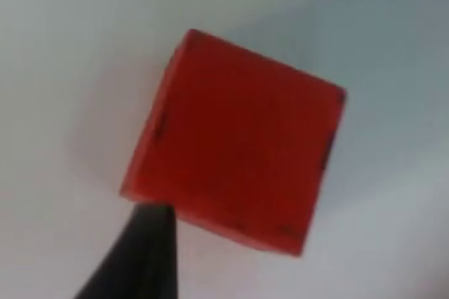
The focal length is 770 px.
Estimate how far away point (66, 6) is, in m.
0.264
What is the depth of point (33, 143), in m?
0.250
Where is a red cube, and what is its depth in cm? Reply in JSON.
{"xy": [235, 142], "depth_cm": 21.0}
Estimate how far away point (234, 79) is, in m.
0.215
